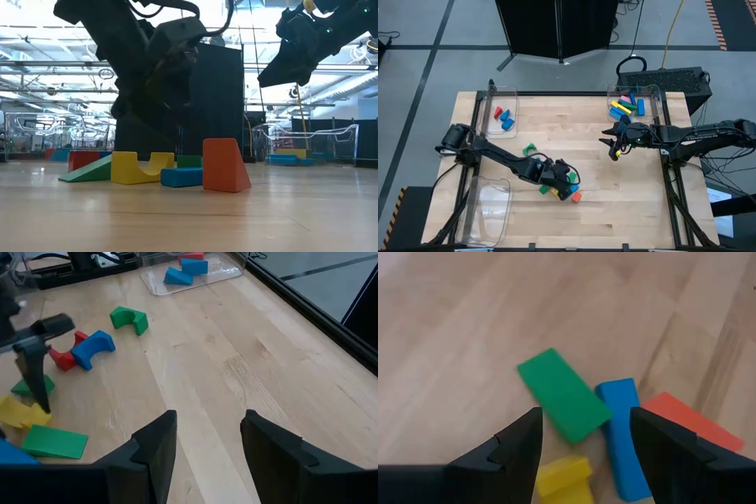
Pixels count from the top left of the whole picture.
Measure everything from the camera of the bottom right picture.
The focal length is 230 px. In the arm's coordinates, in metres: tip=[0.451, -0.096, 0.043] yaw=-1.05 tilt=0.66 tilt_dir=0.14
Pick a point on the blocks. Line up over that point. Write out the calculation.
Blocks: at (563, 394)
Where the gripper would land: (570, 423)
Gap right in the image ≈ -0.003 m
Gap up in the image ≈ 0.018 m
Image right, in the arm's axes = (cos(yaw), sin(yaw)) = (cos(-1.05), sin(-1.05)) = (0.498, -0.867)
Image up, in the arm's axes = (-sin(yaw), cos(yaw)) = (0.867, 0.498)
Move = gap right × image right + gap up × image up = -0.003 × (0.498, -0.867) + 0.018 × (0.867, 0.498) = (0.014, 0.012) m
Target = tip + move = (0.451, -0.096) + (0.014, 0.012) = (0.465, -0.084) m
Length of the move = √(0.014² + 0.012²) = 0.018 m
Lined up already (within 0.02 m)? 0.018 < 0.02, so yes
